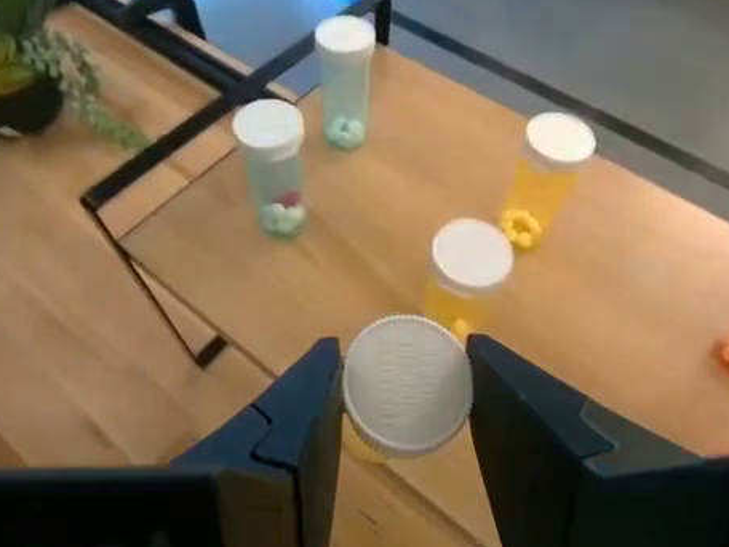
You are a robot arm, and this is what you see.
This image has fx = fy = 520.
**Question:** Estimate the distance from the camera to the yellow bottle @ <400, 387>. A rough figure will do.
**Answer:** roughly 10 centimetres

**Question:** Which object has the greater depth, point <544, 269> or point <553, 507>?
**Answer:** point <544, 269>

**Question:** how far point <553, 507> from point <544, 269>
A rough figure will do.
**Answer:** roughly 18 centimetres

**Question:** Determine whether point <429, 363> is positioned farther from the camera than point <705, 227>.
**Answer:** no

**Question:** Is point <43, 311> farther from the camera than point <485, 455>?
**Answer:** yes

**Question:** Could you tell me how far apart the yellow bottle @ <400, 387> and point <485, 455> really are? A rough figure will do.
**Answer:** roughly 2 centimetres

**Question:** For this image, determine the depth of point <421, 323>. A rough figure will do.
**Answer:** roughly 10 centimetres

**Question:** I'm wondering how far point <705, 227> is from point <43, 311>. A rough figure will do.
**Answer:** roughly 43 centimetres

